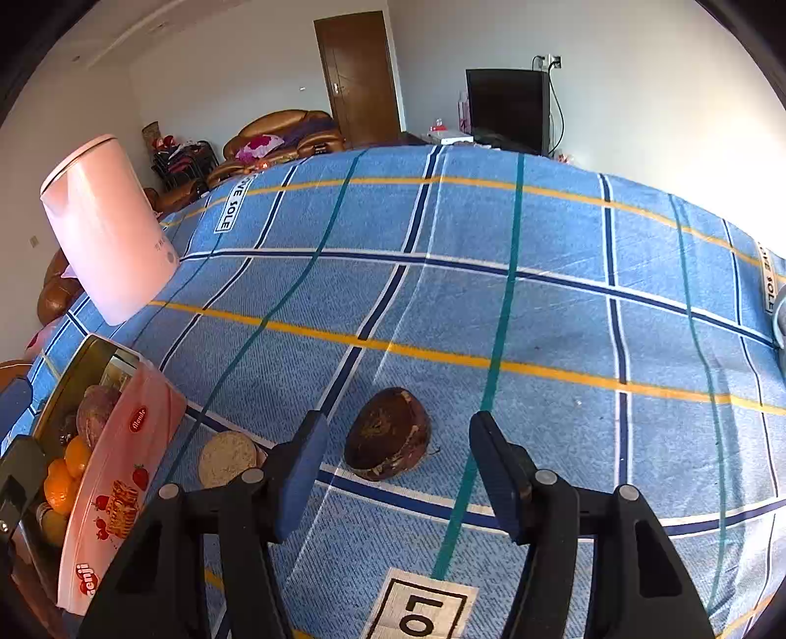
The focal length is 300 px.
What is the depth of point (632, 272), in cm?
17.2
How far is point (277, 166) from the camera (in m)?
0.298
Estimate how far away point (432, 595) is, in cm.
8.7
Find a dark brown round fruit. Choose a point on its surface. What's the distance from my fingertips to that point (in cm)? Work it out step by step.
Where the fingertips would meet: pixel (399, 421), depth ~ 12.9 cm
Dark brown round fruit: pixel (388, 438), depth ~ 11.3 cm
Forward = object depth - fingertip depth = 11.3 - 12.9 = -1.6 cm
Right of the fingertips ~ -0.4 cm
Down from the fingertips ~ 0.2 cm
Distance = sqrt(forward**2 + right**2 + down**2) = sqrt((-1.6)**2 + (-0.4)**2 + 0.2**2) = 1.7 cm
